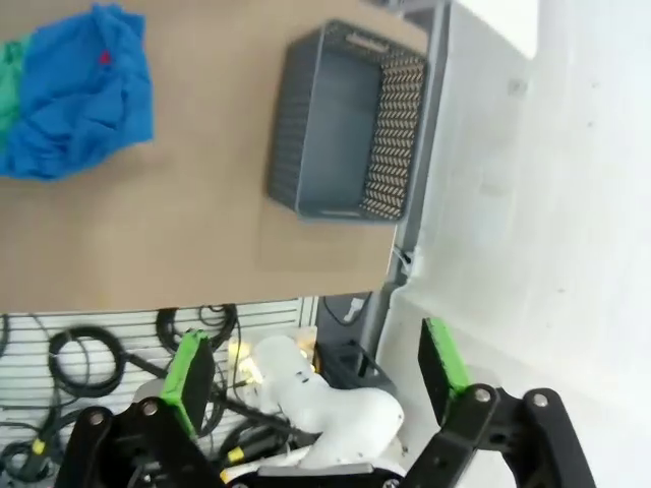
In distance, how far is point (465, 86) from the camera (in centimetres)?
180.7

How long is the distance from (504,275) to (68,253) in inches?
64.25

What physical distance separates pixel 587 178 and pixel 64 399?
184.0cm

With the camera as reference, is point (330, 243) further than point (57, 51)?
Yes

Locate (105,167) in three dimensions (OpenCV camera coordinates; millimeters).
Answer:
(-330, -123, 463)

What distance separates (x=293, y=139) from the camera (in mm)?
538

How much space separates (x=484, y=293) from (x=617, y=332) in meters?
0.693

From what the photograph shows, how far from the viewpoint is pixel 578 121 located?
1229mm

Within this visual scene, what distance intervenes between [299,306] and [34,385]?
683 mm

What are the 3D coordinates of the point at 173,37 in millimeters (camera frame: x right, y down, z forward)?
(-236, -322, 457)

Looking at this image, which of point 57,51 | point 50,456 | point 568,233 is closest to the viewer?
point 57,51

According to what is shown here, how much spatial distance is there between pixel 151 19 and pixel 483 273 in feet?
5.464

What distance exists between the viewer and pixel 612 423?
994 millimetres

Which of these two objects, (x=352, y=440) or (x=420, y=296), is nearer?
(x=352, y=440)

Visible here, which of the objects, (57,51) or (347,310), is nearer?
(57,51)

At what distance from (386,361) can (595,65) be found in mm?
1901

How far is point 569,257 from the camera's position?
1.281 m

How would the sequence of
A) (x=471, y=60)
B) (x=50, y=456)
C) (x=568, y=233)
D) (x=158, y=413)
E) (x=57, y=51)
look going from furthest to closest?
(x=471, y=60)
(x=568, y=233)
(x=50, y=456)
(x=57, y=51)
(x=158, y=413)

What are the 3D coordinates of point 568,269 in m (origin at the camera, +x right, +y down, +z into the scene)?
(0.966, 0.078, 1.282)

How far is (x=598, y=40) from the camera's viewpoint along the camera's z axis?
3.496 feet

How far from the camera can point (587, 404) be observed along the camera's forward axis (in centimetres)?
111.3

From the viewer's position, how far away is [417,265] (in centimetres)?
209.0

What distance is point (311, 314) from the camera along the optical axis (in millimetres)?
925
